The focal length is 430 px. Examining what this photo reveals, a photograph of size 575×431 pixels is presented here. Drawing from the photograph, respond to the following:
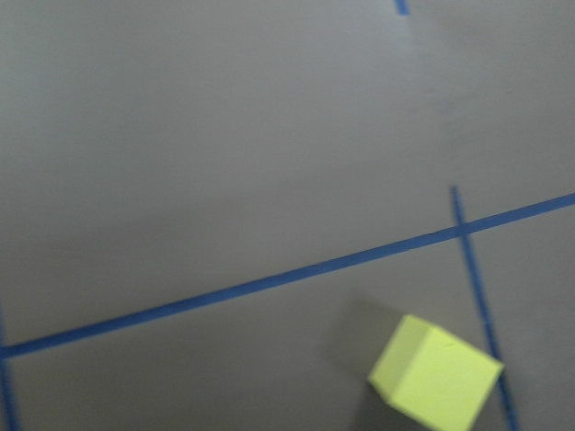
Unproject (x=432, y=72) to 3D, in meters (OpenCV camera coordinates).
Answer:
(0.125, -0.124, 0.370)

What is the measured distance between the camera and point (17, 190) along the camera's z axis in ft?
1.107

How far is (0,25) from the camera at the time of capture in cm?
34.9

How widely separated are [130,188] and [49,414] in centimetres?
18.4

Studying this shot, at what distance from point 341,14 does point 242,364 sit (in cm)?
30.4

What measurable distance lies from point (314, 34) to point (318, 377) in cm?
28.5

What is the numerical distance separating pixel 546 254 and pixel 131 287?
34.4 centimetres

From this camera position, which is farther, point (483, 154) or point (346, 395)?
point (483, 154)

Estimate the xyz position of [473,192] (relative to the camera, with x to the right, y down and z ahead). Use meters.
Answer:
(0.157, -0.019, 0.363)

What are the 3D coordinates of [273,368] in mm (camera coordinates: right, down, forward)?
(-11, 122, 338)

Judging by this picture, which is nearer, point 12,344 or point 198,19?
point 12,344

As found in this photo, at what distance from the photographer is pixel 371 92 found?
1.197 feet

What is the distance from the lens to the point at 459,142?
0.366 metres

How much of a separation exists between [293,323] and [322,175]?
122 mm

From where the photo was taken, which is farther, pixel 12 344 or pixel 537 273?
pixel 537 273

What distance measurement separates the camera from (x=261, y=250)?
1.135 feet

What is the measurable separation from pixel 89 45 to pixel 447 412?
1.281ft

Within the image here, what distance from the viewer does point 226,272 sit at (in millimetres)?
343

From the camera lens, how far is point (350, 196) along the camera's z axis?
355 mm

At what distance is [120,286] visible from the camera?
336 mm

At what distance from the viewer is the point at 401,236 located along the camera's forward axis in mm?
355
